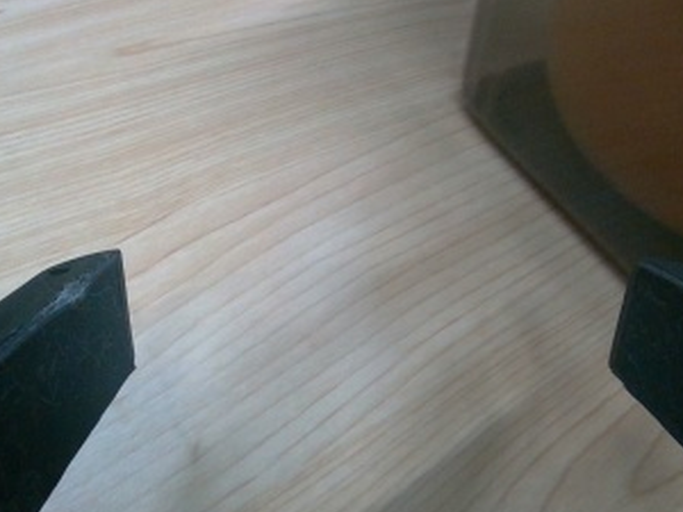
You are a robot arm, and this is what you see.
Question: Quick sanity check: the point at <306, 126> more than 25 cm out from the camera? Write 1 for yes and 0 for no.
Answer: 0

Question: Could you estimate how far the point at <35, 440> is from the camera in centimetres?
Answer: 6.4

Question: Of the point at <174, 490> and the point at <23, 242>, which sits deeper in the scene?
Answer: point at <23, 242>

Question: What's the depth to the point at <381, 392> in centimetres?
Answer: 12.8

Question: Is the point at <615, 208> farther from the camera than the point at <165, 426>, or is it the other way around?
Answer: point at <615, 208>

